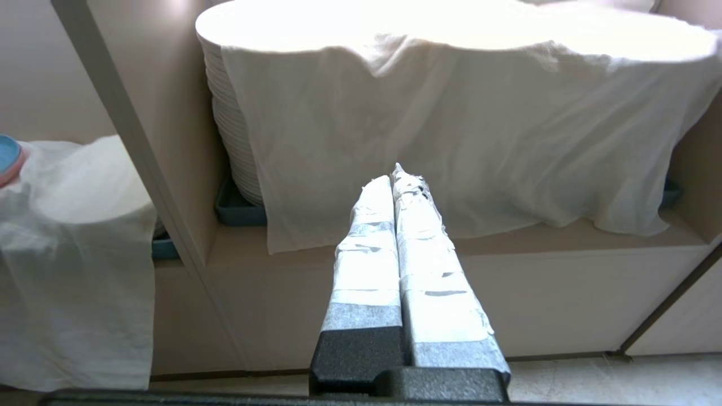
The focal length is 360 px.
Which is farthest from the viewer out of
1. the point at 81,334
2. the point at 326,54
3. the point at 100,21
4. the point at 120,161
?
the point at 120,161

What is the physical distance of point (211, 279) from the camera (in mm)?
572

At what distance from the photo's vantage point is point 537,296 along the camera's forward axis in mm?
647

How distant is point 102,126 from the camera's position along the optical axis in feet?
2.498

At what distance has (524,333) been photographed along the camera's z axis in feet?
2.390

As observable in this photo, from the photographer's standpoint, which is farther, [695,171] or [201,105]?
[695,171]

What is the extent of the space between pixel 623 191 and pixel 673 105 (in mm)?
138

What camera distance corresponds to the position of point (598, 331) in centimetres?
74.9

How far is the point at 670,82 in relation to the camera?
1.617ft

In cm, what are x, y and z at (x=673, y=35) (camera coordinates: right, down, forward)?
(46.2, -25.4, 52.9)

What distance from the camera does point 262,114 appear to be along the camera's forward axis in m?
0.489

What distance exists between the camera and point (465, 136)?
524 millimetres

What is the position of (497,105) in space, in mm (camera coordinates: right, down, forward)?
(189, -140, 501)

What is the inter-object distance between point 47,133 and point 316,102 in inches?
26.37

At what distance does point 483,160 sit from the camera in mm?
547

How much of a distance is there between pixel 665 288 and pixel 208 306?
0.827 metres

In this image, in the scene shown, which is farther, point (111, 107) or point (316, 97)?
point (316, 97)

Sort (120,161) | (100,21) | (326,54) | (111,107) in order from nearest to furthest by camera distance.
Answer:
(100,21), (111,107), (326,54), (120,161)

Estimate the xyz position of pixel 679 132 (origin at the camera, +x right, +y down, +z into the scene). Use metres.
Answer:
(0.502, -0.118, 0.565)

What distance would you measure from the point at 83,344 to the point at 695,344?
1.208m

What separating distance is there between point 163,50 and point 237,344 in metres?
0.526

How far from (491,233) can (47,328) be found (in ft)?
2.373
